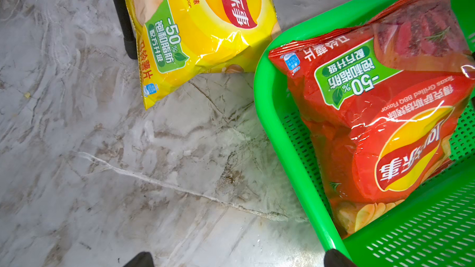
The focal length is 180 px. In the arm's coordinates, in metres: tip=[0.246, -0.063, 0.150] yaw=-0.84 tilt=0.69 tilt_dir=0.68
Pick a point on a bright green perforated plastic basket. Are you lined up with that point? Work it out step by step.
Bright green perforated plastic basket: at (424, 249)
Going straight down, the gripper lands at: (233, 224)
Error right in the picture ≈ 0.196 m
Error up in the picture ≈ -0.018 m
Picture right, in the arm's axes = (cos(yaw), sin(yaw)) = (cos(-0.84), sin(-0.84)) = (0.667, -0.745)
Picture up, in the arm's axes = (-sin(yaw), cos(yaw)) = (0.745, 0.667)
Move = error right · picture right + error up · picture up = 0.196 · (0.667, -0.745) + (-0.018) · (0.745, 0.667) = (0.117, -0.158) m
Target = tip + move = (0.246, -0.063) + (0.117, -0.158) = (0.363, -0.221) m
Distance to move = √(0.117² + (-0.158)²) = 0.197 m
Lined up (within 0.02 m)? 0.197 ≥ 0.02, so no
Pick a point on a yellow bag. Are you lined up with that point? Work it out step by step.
Yellow bag: at (200, 33)
Going straight down, the gripper lands at: (233, 224)
Error right in the picture ≈ -0.037 m
Error up in the picture ≈ 0.189 m
Picture right, in the arm's axes = (cos(yaw), sin(yaw)) = (cos(-0.84), sin(-0.84)) = (0.667, -0.745)
Picture up, in the arm's axes = (-sin(yaw), cos(yaw)) = (0.745, 0.667)
Move = error right · picture right + error up · picture up = -0.037 · (0.667, -0.745) + 0.189 · (0.745, 0.667) = (0.116, 0.154) m
Target = tip + move = (0.246, -0.063) + (0.116, 0.154) = (0.362, 0.091) m
Distance to move = √(0.116² + 0.154²) = 0.193 m
Lined up (within 0.02 m)? 0.193 ≥ 0.02, so no
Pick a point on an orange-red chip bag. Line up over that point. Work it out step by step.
Orange-red chip bag: at (382, 79)
Going straight down, the gripper lands at: (233, 224)
Error right in the picture ≈ 0.131 m
Error up in the picture ≈ 0.128 m
Picture right, in the arm's axes = (cos(yaw), sin(yaw)) = (cos(-0.84), sin(-0.84)) = (0.667, -0.745)
Picture up, in the arm's axes = (-sin(yaw), cos(yaw)) = (0.745, 0.667)
Move = error right · picture right + error up · picture up = 0.131 · (0.667, -0.745) + 0.128 · (0.745, 0.667) = (0.183, -0.012) m
Target = tip + move = (0.246, -0.063) + (0.183, -0.012) = (0.429, -0.075) m
Distance to move = √(0.183² + (-0.012)²) = 0.183 m
Already lined up (within 0.02 m)? 0.183 ≥ 0.02, so no
